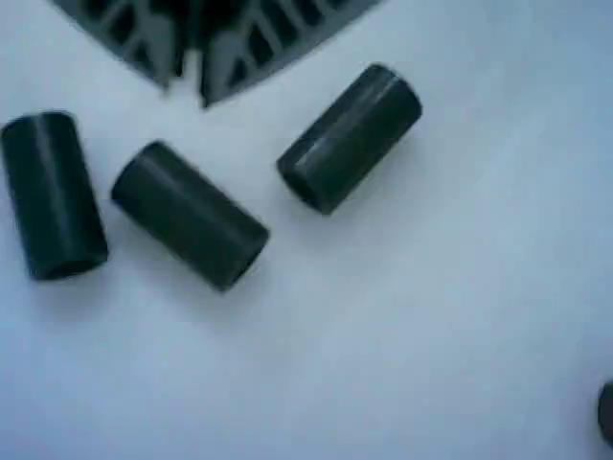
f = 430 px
Q: Please compute the straight-line distance between the end sleeve at (53,195) and the spot at pixel (183,283). Roughly is fine. Use a full sentence.
A: The segment joining the end sleeve at (53,195) and the spot at pixel (183,283) has a length of 2 in.
Q: For this image, determine the depth of the spot at pixel (548,16). Roughly is fine. Use a full sentence.
A: From the viewpoint of this photo, the spot at pixel (548,16) is 6 in away.
Q: Which one's further back, the end sleeve at (53,195) or the spot at pixel (454,304)? Use a full sentence.
A: Comparing the spot at pixel (454,304) and the end sleeve at (53,195), the more distant object is the spot at pixel (454,304).
